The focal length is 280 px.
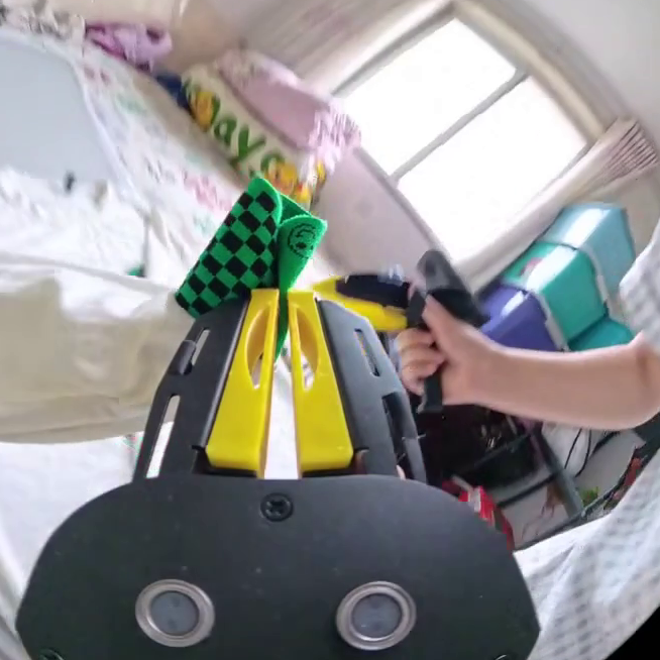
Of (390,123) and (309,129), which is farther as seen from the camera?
(390,123)

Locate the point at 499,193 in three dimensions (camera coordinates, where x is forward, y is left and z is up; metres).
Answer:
(1.441, -1.063, 0.773)

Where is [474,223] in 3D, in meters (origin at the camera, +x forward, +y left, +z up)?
(1.537, -0.901, 0.605)

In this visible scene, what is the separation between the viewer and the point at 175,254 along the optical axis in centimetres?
41.7

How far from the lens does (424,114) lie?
4.517 ft

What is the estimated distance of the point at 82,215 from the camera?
0.262m

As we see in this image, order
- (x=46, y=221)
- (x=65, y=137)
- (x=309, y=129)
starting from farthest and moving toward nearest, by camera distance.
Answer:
1. (x=309, y=129)
2. (x=65, y=137)
3. (x=46, y=221)

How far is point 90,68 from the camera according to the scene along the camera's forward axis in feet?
1.425

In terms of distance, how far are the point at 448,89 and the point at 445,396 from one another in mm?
1914

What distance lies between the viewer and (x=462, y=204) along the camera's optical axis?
4.969 feet

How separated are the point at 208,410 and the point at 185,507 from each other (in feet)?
0.092

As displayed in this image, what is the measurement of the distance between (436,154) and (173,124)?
4.780ft

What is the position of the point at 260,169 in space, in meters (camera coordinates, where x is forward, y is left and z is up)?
(0.971, 0.260, 0.632)

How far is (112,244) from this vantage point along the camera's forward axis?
294 millimetres

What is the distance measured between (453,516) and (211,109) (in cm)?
140.7

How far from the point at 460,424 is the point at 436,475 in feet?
0.773

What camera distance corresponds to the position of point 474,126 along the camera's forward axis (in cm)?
132.5

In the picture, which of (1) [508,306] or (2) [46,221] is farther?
(1) [508,306]

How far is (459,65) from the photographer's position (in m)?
1.174

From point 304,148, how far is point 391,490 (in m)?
1.174

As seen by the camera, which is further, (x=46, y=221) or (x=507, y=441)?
(x=507, y=441)

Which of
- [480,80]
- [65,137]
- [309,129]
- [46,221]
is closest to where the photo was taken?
[46,221]

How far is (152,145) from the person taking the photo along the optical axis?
0.546 meters
